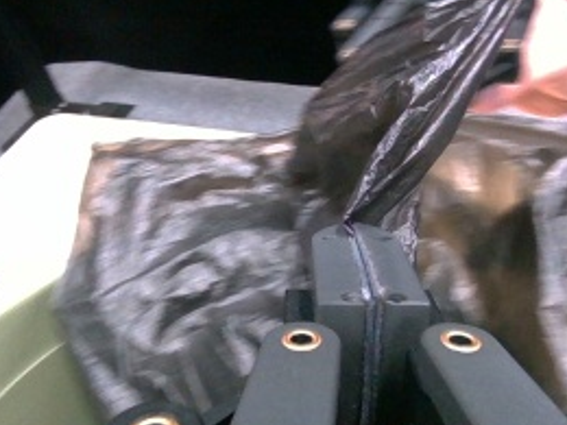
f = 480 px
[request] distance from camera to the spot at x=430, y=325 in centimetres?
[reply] roughly 8.0cm
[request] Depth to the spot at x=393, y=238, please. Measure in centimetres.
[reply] roughly 10.9cm
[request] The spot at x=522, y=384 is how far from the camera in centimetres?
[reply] roughly 5.9cm
